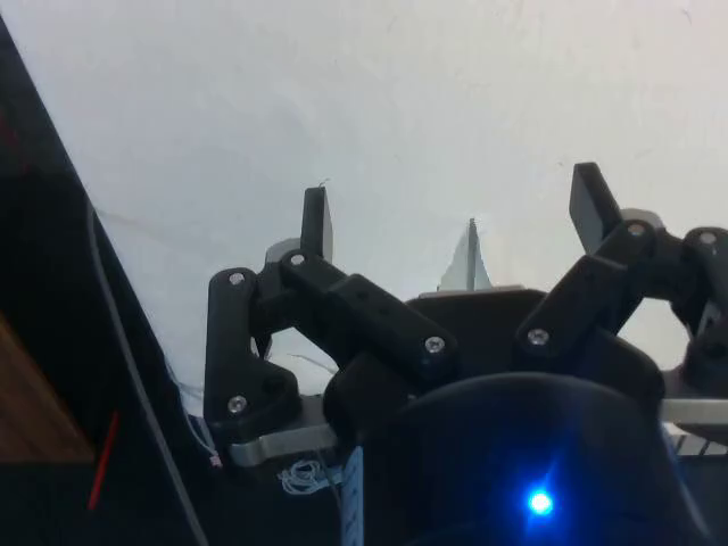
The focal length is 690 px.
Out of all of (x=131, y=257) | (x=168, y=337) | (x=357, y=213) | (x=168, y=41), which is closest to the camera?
(x=168, y=41)

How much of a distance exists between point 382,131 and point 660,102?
9.47 inches

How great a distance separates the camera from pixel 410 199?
0.69 meters

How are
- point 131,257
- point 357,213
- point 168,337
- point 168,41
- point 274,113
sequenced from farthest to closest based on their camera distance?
1. point 168,337
2. point 131,257
3. point 357,213
4. point 274,113
5. point 168,41

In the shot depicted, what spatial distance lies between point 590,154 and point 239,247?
0.37 m

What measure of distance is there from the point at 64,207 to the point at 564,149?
0.98 metres

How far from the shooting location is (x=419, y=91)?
596mm

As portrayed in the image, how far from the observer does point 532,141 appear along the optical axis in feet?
2.08

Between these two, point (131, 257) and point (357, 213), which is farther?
point (131, 257)

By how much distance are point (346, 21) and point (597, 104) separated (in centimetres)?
22.8

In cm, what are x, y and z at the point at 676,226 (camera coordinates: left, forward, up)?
(-31.5, 70.9, 5.9)

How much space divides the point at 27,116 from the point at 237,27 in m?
0.80

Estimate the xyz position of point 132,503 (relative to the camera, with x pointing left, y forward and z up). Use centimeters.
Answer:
(41.0, 122.3, -38.3)

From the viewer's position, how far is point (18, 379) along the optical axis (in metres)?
1.02

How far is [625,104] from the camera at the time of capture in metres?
0.60

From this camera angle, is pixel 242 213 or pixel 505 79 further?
pixel 242 213

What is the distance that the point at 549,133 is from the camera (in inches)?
24.66

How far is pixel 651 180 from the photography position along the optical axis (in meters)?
0.66

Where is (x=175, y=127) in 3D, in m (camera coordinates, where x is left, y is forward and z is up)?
(0.173, 0.630, 0.143)

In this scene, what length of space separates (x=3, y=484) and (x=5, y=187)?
1.717ft

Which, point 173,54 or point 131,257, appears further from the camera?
point 131,257

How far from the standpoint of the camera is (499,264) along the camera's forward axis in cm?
75.2

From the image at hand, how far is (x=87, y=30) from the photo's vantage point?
1.842 ft
